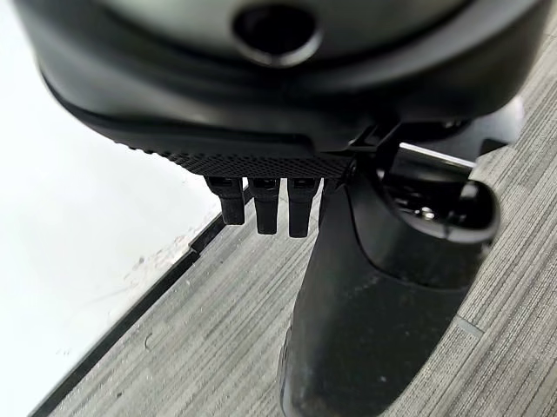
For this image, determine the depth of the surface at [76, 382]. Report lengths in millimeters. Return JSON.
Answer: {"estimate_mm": 664}
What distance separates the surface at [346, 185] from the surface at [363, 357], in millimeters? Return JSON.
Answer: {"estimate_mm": 45}
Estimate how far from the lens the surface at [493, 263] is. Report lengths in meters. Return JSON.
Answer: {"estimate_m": 0.569}
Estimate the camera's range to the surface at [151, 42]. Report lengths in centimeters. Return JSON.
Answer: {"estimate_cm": 4.2}
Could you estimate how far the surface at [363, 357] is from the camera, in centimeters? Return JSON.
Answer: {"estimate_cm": 7.0}
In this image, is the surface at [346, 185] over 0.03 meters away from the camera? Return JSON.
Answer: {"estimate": true}
